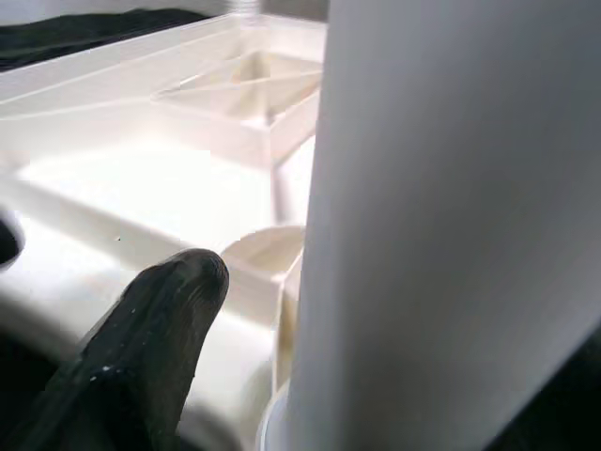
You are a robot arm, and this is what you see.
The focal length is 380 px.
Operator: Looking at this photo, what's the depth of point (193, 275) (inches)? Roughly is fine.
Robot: 3
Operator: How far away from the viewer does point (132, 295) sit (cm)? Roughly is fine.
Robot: 7
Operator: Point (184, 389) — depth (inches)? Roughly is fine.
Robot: 3
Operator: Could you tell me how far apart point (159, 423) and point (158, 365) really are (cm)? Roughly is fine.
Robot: 1
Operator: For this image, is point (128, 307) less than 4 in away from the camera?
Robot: yes
